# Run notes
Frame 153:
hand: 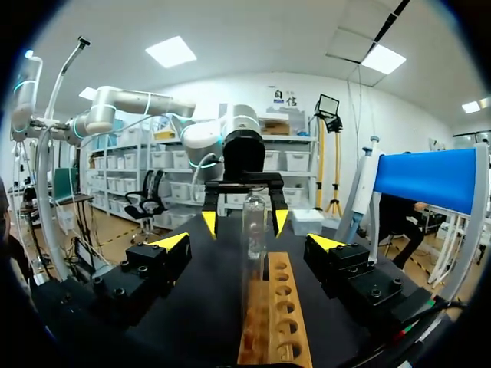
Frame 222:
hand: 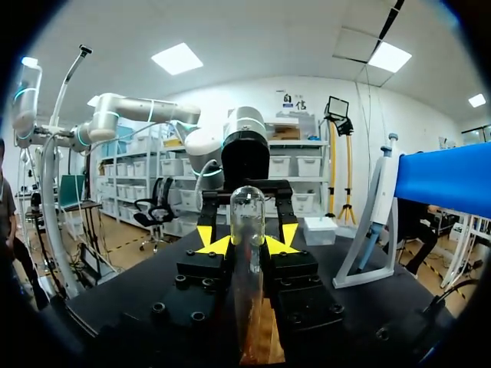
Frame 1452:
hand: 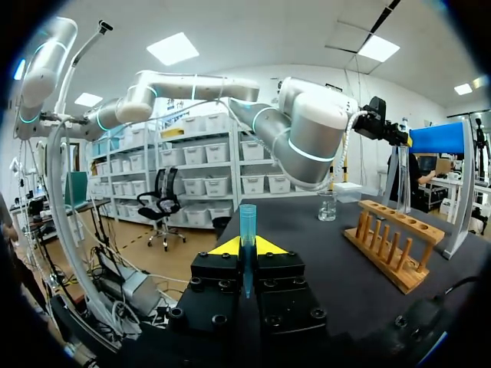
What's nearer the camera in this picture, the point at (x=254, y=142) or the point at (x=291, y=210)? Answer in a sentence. The point at (x=291, y=210) is in front.
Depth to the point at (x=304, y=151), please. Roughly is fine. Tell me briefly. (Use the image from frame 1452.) Somewhere near 0.3m.
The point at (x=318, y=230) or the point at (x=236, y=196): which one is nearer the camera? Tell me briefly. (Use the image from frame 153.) Should be the point at (x=318, y=230).
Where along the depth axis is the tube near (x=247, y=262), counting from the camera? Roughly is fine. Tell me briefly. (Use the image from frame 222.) Around 0.1m.
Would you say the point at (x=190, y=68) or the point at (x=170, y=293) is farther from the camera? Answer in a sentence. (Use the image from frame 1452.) The farther one is the point at (x=190, y=68).
